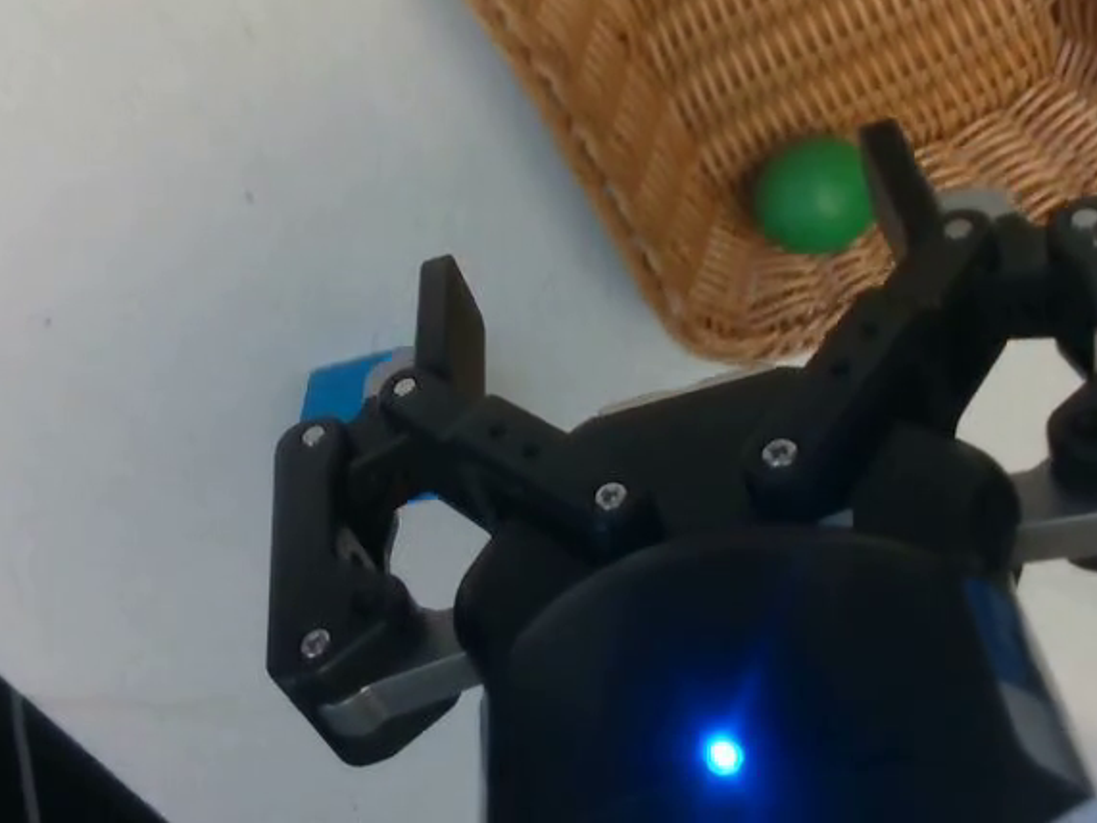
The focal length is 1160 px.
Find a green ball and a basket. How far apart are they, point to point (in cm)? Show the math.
Green ball: pixel (811, 193), depth ~ 40.6 cm
Basket: pixel (682, 35), depth ~ 40.7 cm
Difference across the image ~ 7.1 cm
Depth difference = 40.7 - 40.6 = 0.1 cm
Straight-line distance = sqrt(difference across the image**2 + depth difference**2) = sqrt(7.1**2 + 0.1**2) = 7.1 cm
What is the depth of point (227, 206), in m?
0.466
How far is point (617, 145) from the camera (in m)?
0.393
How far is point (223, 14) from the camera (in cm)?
41.5
